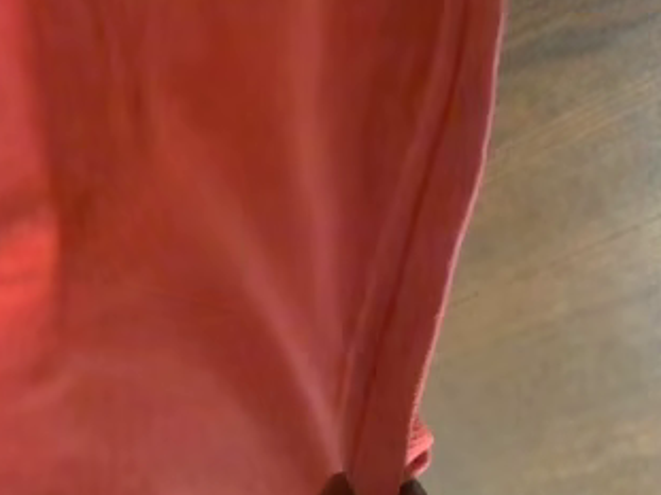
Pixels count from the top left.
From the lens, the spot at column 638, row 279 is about 0.29 metres away.
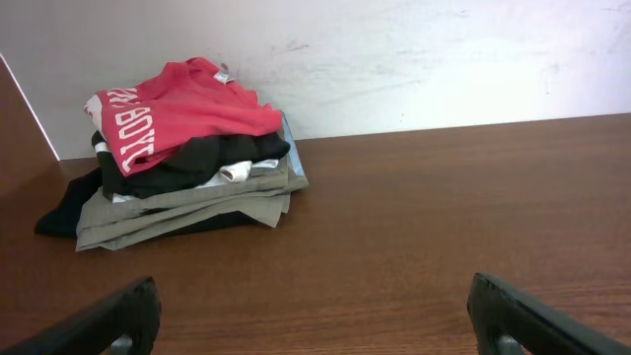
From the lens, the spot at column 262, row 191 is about 0.41 metres away.
